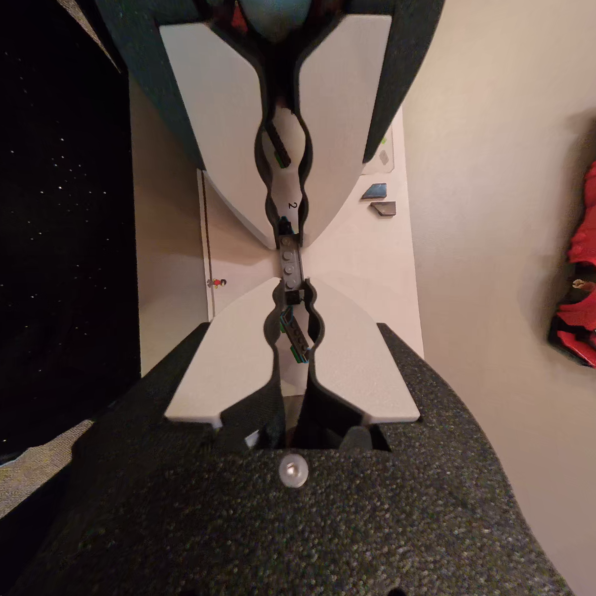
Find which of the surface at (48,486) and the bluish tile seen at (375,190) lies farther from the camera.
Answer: the surface at (48,486)
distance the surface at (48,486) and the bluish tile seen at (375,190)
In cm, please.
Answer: 42.9 centimeters
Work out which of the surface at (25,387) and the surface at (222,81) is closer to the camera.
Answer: the surface at (222,81)
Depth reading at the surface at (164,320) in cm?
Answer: 14.9 centimeters
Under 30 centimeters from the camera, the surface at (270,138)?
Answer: yep
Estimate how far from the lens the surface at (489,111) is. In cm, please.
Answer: 15.5 centimeters
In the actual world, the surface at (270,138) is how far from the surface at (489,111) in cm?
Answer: 13.7 centimeters
